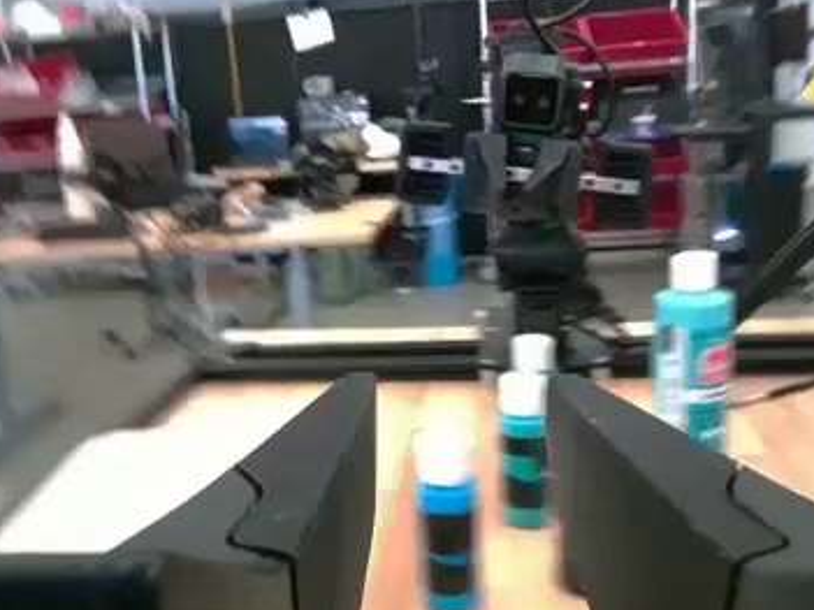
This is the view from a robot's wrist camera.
left or right from the jaws to the white cap near (694, 272):
right
left or right from the jaws to the blue bottle near (687, 349):
right
fingertips to the white cap near (694, 272) along approach axis:
34.4 centimetres
fingertip approach offset of the blue bottle near (687, 349):
31.5 centimetres
